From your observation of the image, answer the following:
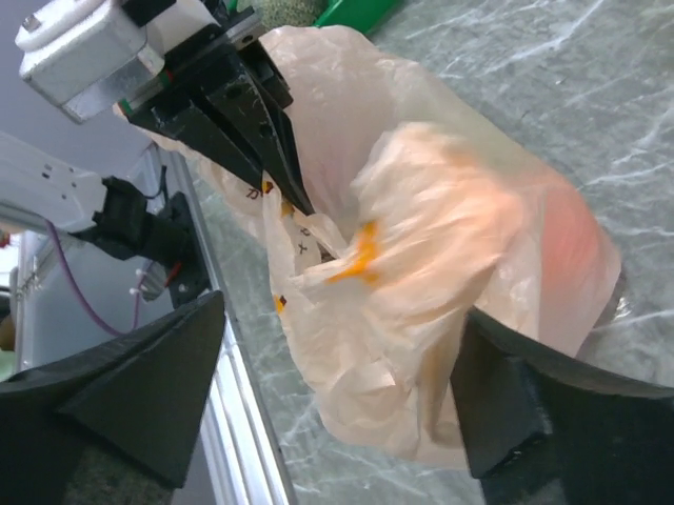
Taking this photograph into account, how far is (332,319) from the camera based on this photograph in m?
0.199

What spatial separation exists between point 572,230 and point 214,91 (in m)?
0.216

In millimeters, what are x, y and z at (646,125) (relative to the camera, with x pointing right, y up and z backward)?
(225, 93, -305)

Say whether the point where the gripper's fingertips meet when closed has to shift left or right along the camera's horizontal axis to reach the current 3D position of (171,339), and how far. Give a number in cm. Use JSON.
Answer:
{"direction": "left", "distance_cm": 3.9}

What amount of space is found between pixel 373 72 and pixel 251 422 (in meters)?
0.362

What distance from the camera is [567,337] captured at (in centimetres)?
25.2

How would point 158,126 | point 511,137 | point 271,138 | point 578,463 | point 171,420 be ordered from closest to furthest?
point 578,463 → point 171,420 → point 158,126 → point 271,138 → point 511,137

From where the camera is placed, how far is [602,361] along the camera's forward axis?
276mm

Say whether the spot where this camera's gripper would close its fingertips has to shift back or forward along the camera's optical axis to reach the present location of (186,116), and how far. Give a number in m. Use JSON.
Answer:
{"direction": "forward", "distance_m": 0.047}

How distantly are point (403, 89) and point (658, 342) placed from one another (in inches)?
9.62

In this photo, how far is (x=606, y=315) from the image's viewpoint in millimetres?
283

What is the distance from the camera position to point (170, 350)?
0.342 feet

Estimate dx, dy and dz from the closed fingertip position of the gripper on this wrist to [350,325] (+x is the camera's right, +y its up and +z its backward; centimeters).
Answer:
(0.8, -1.7, -4.8)

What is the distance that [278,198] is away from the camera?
245 mm

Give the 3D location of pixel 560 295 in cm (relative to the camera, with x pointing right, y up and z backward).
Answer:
(12.8, -2.7, -24.4)

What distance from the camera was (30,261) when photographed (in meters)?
1.008

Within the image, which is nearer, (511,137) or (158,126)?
(158,126)

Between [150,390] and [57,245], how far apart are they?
498 mm

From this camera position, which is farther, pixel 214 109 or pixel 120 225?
pixel 120 225

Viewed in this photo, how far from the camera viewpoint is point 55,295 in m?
0.854

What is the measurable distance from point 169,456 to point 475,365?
3.26 inches

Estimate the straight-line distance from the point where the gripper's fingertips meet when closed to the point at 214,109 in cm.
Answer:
12.1

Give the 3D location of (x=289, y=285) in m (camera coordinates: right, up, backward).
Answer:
(-0.028, -0.018, -0.209)

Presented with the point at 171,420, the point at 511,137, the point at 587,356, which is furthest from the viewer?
the point at 511,137

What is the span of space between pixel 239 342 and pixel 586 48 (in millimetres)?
455

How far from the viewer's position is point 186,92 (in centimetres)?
19.4
